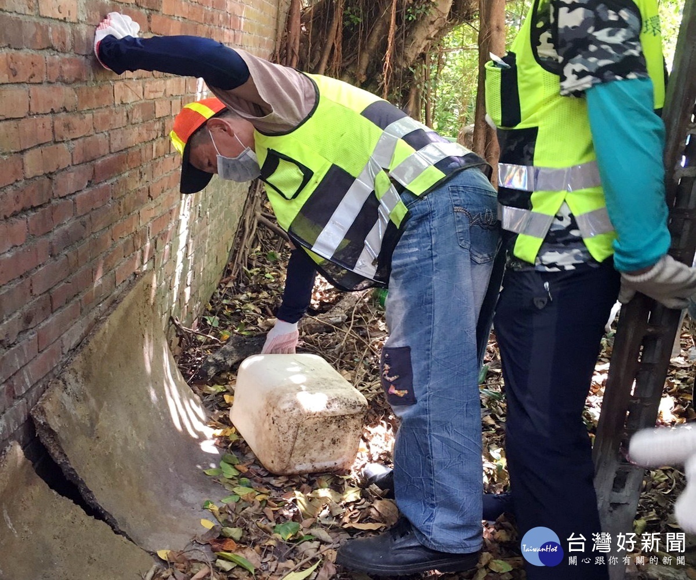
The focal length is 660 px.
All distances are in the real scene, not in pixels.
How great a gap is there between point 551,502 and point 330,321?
2499 millimetres

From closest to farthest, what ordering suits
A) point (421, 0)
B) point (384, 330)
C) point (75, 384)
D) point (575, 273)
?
point (575, 273), point (75, 384), point (384, 330), point (421, 0)

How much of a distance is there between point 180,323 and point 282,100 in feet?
6.56

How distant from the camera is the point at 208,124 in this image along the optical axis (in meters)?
2.54

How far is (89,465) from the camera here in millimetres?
2273

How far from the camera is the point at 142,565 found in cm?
225

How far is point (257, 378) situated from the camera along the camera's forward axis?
3.09 meters

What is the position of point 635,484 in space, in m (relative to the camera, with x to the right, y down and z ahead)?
(1.05, 0.71, 2.40)

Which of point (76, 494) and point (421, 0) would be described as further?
point (421, 0)

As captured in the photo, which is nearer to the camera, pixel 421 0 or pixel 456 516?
pixel 456 516

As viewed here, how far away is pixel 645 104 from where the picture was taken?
177 centimetres

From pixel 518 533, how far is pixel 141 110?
2.28 meters

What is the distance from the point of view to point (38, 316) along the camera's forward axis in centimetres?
210

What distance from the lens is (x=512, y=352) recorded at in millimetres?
2133

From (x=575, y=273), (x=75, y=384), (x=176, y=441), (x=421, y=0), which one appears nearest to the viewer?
(x=575, y=273)

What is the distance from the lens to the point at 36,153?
1.96m

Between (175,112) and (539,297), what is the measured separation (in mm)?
2224

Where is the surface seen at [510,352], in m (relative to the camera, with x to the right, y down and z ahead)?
(0.53, 0.20, 2.14)

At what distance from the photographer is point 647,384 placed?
7.61 feet

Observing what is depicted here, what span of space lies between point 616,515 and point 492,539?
51 centimetres

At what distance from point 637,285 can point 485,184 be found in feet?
2.08

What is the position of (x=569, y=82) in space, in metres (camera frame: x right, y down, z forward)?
(0.60, -0.56, 1.79)

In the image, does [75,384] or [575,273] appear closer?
[575,273]
